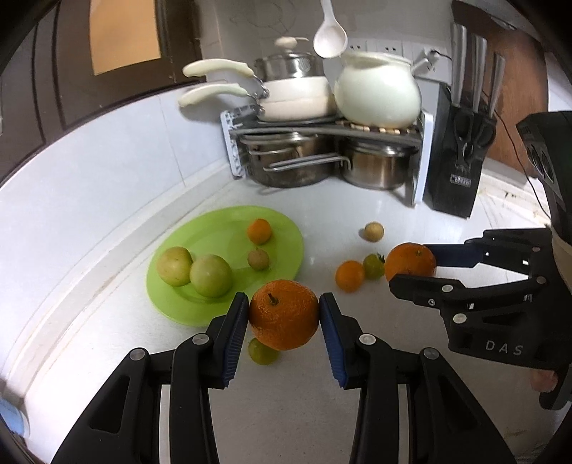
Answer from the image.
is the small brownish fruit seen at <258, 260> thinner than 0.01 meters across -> No
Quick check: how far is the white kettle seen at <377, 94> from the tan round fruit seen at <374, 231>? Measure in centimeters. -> 21.0 centimeters
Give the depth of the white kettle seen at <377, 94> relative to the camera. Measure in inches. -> 9.9 inches
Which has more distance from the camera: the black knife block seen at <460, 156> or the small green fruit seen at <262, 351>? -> The black knife block
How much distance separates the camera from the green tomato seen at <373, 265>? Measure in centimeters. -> 23.3 centimeters
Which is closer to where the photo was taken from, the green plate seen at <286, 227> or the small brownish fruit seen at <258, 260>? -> The small brownish fruit
